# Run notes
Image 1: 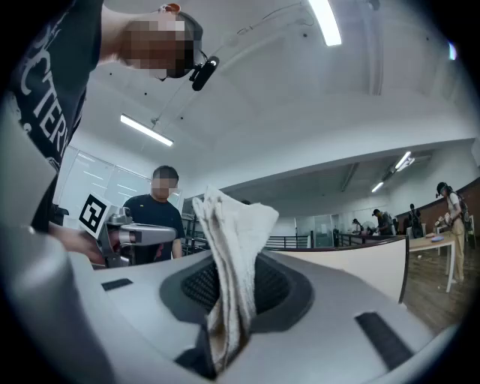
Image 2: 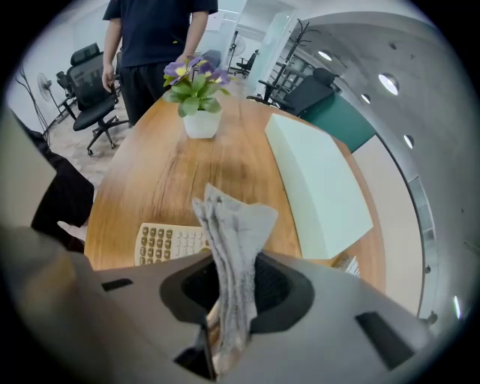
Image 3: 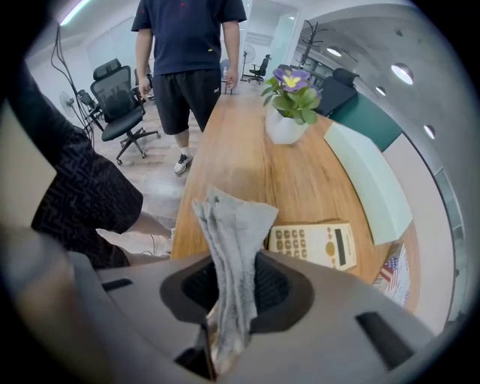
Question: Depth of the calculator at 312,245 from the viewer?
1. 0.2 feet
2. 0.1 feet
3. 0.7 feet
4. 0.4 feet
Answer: 4

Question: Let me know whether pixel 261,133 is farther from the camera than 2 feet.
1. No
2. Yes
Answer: 1

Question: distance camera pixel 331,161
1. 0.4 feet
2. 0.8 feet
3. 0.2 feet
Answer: 2

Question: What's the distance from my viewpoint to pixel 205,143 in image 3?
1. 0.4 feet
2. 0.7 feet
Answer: 2

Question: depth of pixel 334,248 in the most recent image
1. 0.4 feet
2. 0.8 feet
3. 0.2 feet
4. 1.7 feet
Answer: 1

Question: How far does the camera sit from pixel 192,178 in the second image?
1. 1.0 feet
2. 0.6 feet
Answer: 2

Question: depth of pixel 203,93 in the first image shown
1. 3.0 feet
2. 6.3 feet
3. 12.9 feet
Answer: 2

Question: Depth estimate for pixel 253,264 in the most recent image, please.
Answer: 0.3 feet

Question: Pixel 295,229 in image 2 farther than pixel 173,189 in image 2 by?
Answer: 0.1 feet

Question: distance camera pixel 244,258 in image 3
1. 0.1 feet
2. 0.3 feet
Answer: 2

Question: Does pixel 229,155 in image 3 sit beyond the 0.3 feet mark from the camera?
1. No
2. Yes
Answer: 2

